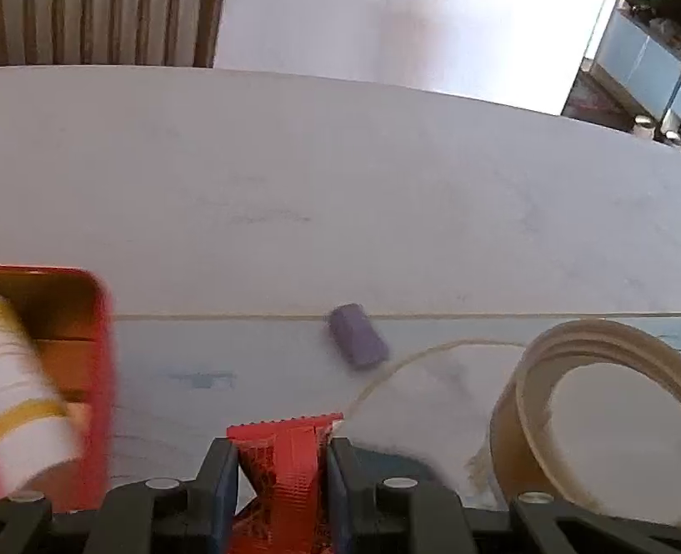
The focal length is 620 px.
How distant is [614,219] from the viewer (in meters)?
0.519

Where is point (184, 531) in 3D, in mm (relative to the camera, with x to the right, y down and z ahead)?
(-25, 42, 96)

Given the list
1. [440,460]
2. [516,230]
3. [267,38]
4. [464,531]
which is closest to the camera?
[464,531]

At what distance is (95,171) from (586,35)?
1.264 meters

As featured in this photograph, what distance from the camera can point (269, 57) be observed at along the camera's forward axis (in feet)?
3.982

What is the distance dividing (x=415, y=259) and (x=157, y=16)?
33.40 inches

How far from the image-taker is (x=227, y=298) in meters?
0.359

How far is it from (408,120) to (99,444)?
1.355ft

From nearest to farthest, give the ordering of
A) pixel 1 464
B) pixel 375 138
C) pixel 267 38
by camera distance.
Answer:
pixel 1 464 → pixel 375 138 → pixel 267 38

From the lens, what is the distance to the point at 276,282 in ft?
1.230

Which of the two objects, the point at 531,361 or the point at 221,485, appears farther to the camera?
the point at 531,361

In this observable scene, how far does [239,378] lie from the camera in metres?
0.320

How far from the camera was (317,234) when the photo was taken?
414 millimetres

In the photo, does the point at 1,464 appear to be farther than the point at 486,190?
No

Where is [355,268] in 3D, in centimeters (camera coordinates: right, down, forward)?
(1.0, -0.6, 40.0)

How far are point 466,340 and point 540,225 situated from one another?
0.159m

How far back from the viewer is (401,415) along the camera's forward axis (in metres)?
0.326

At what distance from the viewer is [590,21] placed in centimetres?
127.9

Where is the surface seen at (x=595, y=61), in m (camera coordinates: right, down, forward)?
(1.331, -1.111, 2.903)

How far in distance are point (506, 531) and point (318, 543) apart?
0.053 metres

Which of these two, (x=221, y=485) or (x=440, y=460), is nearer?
(x=221, y=485)

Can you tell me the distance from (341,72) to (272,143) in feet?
2.805

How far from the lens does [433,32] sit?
1244mm
